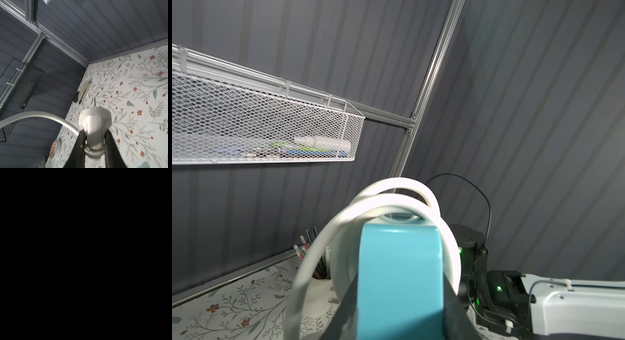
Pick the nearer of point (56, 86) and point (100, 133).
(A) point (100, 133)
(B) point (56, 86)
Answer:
(A)
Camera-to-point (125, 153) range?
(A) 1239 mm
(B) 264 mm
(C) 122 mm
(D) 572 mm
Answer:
(B)
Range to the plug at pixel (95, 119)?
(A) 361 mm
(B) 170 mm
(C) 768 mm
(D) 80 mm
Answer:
(D)
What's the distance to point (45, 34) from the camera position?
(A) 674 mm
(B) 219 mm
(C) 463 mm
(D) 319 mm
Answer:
(A)
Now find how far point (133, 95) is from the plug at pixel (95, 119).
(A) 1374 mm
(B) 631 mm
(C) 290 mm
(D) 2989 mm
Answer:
(C)
